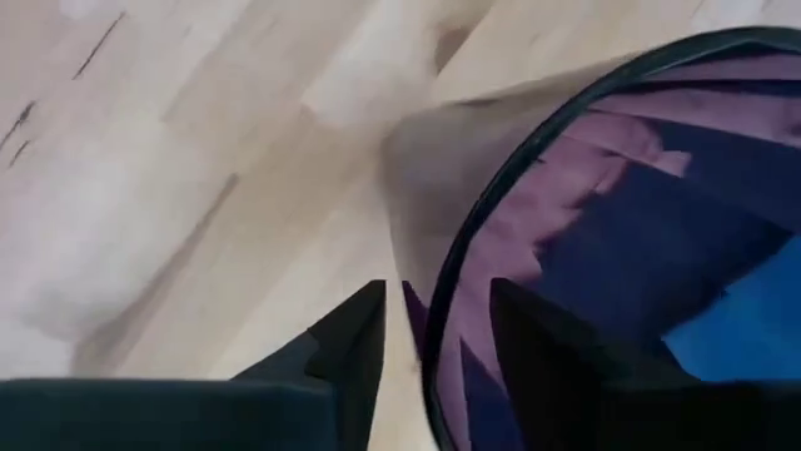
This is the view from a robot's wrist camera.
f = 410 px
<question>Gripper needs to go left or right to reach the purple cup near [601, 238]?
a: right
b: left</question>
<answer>a</answer>
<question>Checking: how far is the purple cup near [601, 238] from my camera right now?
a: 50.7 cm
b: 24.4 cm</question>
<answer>b</answer>
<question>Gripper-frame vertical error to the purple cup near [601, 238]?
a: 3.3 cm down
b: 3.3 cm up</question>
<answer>a</answer>
